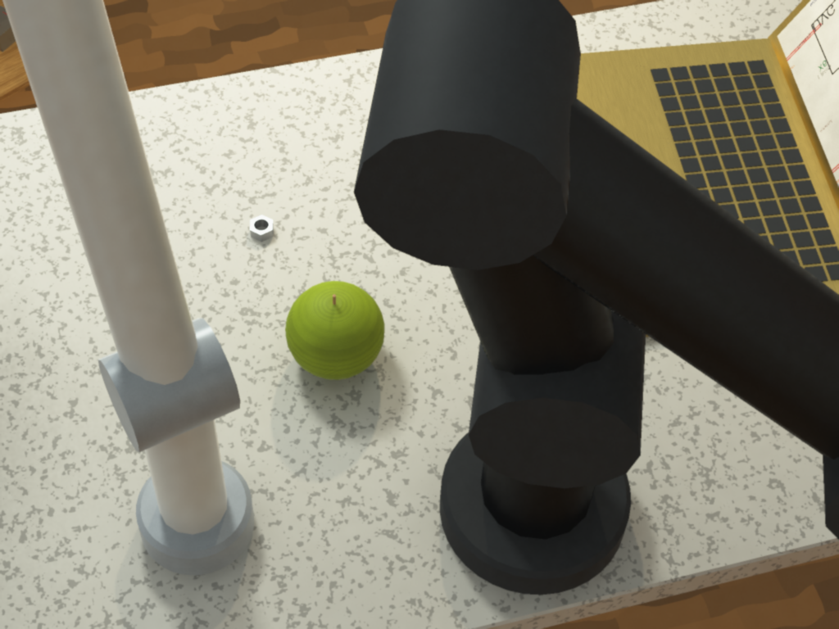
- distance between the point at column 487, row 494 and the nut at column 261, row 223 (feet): 1
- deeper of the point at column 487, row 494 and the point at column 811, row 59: point at column 811, row 59
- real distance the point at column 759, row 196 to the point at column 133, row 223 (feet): 2
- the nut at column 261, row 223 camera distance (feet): 4
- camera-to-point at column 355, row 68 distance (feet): 5
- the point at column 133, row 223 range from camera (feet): 3
